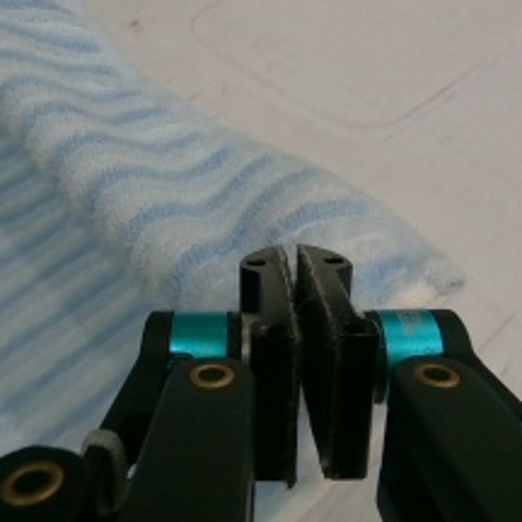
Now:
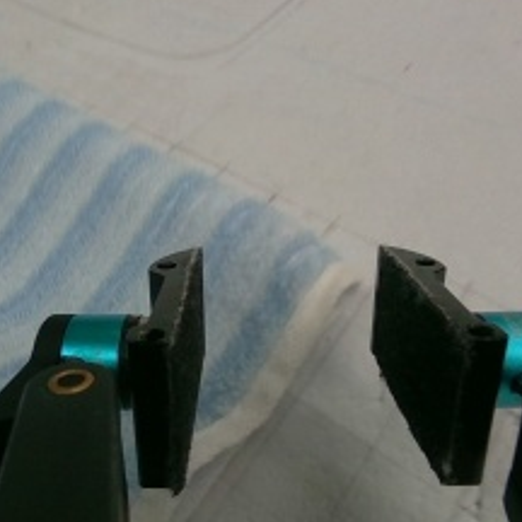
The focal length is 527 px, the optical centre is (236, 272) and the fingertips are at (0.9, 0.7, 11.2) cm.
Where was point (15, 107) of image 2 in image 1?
[219, 143]
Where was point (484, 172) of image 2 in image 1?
out of view
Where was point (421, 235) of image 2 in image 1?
out of view
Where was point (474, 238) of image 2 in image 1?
out of view
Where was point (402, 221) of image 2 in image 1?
[516, 293]
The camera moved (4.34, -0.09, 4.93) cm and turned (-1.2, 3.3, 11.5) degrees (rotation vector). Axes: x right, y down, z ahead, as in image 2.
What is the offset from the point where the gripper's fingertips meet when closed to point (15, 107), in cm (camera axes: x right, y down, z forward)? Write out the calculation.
Match in image 1: (219, 143)
Lens distortion: small
With the camera's turn undone = (219, 143) rotated by (1.2, -3.3, -11.5) degrees = (162, 140)
Shift in x = 162 − 15 = 147 px
Pixels from centre = 162 − 236 = -74 px
Depth = (focal length × move right − pixels from centre × move ahead) / shift = (527 × 4.34 − (-74) × 4.93) / 147 = (2287.18 − (-364.82)) / 147 = 2652 / 147 = 18.0 cm
Right of the camera = (x − centre x) × depth / focal length = (15 − 236) × 18.0 / 527 = -7.5 cm
Down from the camera = (y − centre y) × depth / focal length = (107 − 272) × 18.0 / 527 = -5.6 cm
From the fingertips = (right, down, depth) − fingertips = (-7.5, -5.6, 18.0) − (0.9, 0.7, 11.2) = (-8.4, -6.3, 6.8) cm
Is that point where the fingertips would close? no
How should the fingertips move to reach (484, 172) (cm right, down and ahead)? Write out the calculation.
Match in image 1: out of view, so can't triangulate
Depth ≈ 15.0 cm
Right of the camera = (x − centre x) × depth / focal length = (484 − 236) × 15.0 / 527 = 7.1 cm
Down from the camera = (y − centre y) × depth / focal length = (172 − 272) × 15.0 / 527 = -2.8 cm
From the fingertips = (right, down, depth) − fingertips = (7.1, -2.8, 15.0) − (0.9, 0.7, 11.2) = (6.2, -3.5, 3.8) cm
Is that point where the fingertips would close? no
